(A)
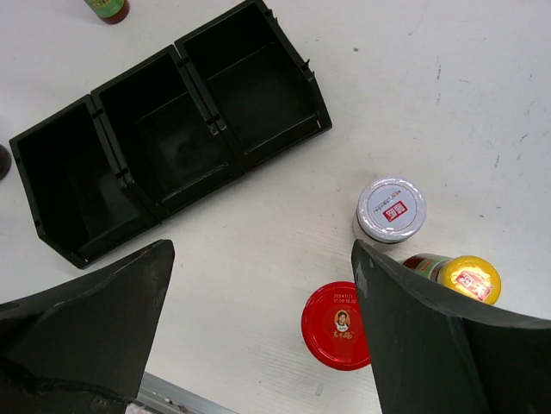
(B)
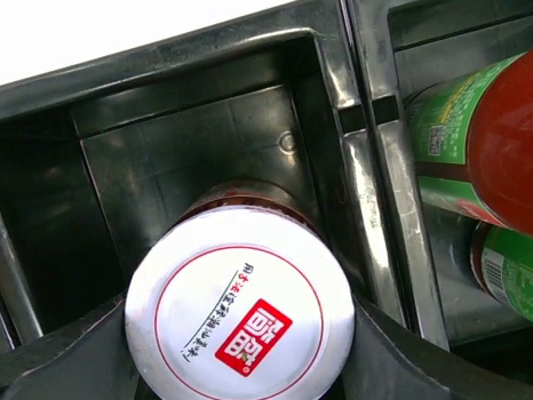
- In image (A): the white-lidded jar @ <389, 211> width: 6.1 cm
